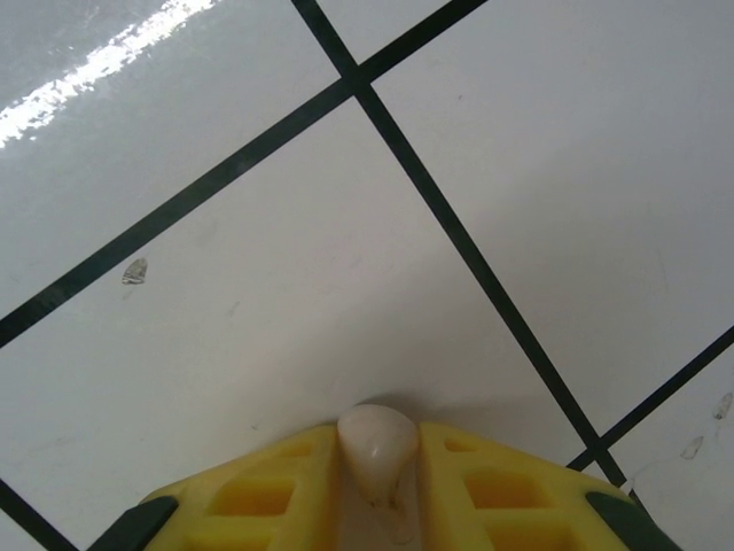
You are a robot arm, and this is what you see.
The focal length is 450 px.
Does the glossy tiled table @ (344, 264) fall at a range of less than 20 centimeters from the camera?
a: No b: Yes
Answer: b
Give me the depth of point (543, 122).
a: 5.4 centimeters b: 9.5 centimeters
Answer: b
What is the true 3D distance from point (247, 206) to the smooth earbud @ (376, 442)?
a: 5.0 centimeters b: 2.5 centimeters c: 1.3 centimeters d: 0.6 centimeters
Answer: a
Let me know the depth of the smooth earbud @ (376, 442).
a: 15.0 centimeters b: 8.4 centimeters c: 2.6 centimeters d: 4.7 centimeters
Answer: b
3.6 centimeters — is point (198, 440) closer than that to the camera?
a: Yes b: No
Answer: b
